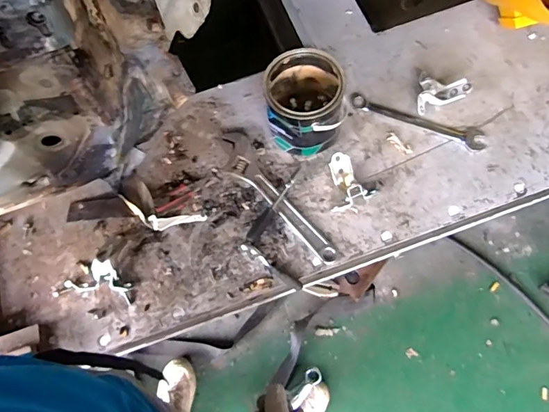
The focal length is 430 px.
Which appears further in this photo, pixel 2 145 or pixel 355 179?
pixel 355 179

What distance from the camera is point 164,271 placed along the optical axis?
86.9 cm

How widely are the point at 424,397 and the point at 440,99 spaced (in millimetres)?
844

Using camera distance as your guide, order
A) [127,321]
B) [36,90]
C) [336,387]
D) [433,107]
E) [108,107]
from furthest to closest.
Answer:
1. [336,387]
2. [433,107]
3. [127,321]
4. [108,107]
5. [36,90]

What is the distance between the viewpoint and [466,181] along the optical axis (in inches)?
35.44

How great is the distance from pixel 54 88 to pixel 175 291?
544mm

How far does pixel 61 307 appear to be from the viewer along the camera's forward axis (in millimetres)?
864

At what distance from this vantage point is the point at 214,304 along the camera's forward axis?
0.842 meters

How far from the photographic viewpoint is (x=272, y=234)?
2.889 ft

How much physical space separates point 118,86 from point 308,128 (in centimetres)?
43.8

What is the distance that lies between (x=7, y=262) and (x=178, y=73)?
0.654 meters

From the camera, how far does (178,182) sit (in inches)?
36.80

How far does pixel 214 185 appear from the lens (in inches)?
36.60

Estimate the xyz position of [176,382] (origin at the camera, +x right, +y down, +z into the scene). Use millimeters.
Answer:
(-282, 509, 1236)

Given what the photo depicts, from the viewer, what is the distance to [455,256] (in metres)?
1.388

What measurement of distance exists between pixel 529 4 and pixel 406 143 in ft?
1.311

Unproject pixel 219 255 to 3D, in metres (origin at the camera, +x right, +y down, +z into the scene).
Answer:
(-0.113, 0.101, 0.874)

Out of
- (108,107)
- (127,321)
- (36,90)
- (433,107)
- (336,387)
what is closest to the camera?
(36,90)

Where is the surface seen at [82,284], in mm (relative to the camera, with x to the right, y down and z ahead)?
(-393, 161, 875)

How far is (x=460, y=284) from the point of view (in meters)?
1.366

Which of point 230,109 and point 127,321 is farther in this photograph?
point 230,109

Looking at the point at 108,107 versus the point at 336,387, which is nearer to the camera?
the point at 108,107

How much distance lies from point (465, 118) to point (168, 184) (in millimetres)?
671
